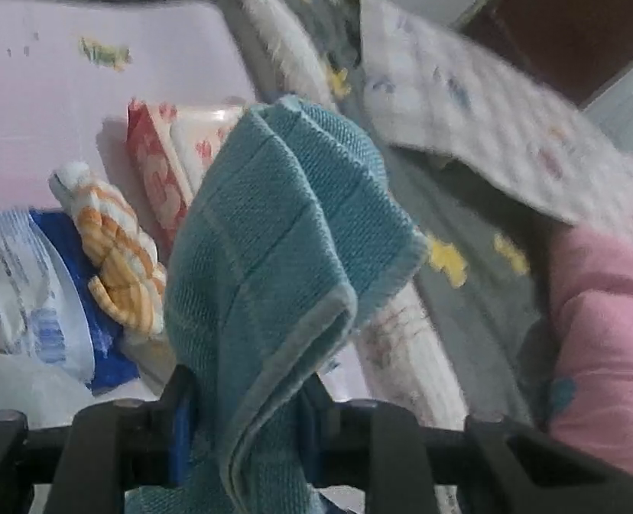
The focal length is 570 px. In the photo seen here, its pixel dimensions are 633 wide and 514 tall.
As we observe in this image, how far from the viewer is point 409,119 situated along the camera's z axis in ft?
2.205

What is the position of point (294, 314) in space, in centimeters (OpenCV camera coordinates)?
(-0.4, 1.1, 10.7)

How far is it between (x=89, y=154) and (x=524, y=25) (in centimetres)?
275.7

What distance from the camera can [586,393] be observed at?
56.9cm

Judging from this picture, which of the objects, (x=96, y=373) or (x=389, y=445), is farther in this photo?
(x=96, y=373)

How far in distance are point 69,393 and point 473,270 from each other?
50.0 centimetres

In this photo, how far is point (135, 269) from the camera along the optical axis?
1.047 ft

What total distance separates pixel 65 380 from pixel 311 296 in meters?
0.193

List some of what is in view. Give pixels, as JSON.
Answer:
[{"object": "blue towel", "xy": [283, 243]}]

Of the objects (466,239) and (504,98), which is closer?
(466,239)

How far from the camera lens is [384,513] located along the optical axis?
0.069 m

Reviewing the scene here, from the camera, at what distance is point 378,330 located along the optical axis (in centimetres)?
49.6

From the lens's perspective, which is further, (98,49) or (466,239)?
(466,239)

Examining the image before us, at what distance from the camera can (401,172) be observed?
63.4cm

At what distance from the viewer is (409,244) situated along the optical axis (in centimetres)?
11.3

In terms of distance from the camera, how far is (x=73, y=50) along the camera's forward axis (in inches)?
18.88

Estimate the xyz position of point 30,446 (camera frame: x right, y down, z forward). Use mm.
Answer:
(-49, 34, 87)

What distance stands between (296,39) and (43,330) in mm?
431
